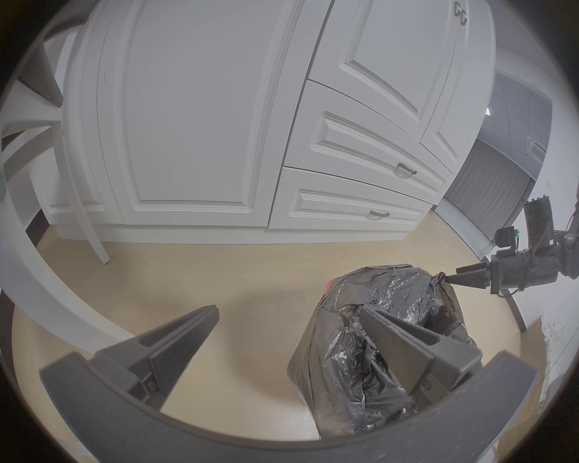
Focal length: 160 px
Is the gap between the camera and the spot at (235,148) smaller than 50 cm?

yep

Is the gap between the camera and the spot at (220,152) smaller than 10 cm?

nope

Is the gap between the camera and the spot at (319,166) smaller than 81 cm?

yep

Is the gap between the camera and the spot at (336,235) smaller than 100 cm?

yep

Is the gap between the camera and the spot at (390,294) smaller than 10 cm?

nope

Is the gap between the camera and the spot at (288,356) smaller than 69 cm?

yep

